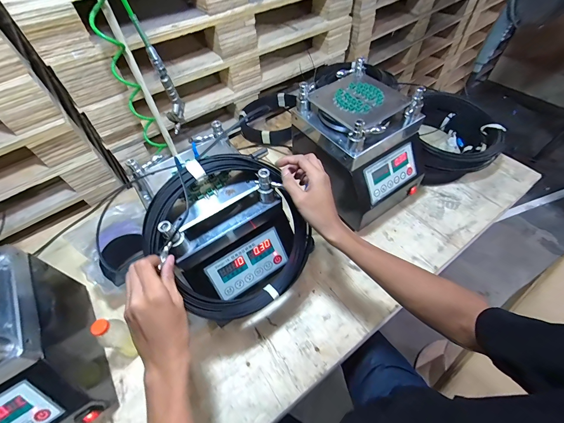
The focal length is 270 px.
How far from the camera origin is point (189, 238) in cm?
46.2

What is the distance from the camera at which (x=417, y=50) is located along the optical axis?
57.82 inches

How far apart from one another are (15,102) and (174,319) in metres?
0.717

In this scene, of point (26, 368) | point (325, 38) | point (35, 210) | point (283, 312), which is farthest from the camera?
point (325, 38)

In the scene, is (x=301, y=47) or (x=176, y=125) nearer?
(x=176, y=125)

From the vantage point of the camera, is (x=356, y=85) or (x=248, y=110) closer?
(x=356, y=85)

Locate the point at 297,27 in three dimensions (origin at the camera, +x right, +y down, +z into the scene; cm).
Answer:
(5.6, -67.1, 98.3)

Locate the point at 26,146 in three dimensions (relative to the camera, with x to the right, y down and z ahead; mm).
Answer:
(-694, -175, 730)

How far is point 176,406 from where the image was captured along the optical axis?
0.321 metres

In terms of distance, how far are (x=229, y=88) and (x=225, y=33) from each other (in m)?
0.187

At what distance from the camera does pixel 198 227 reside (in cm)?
47.4

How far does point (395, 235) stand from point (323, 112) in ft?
1.215

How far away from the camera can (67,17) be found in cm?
61.1

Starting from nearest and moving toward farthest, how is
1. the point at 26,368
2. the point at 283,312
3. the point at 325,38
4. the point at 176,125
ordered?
the point at 26,368
the point at 283,312
the point at 176,125
the point at 325,38

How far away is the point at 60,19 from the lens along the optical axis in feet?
1.987

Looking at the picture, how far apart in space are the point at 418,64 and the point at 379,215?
159.1 centimetres

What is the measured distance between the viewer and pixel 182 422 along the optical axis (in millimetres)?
317

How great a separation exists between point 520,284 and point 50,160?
6.852 feet

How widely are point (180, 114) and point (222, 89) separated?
15.88 inches

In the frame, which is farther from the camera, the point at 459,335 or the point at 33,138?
the point at 33,138

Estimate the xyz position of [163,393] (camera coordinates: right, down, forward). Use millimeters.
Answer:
(-142, 219, 323)

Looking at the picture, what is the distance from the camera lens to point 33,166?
785mm

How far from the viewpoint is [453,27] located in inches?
65.53
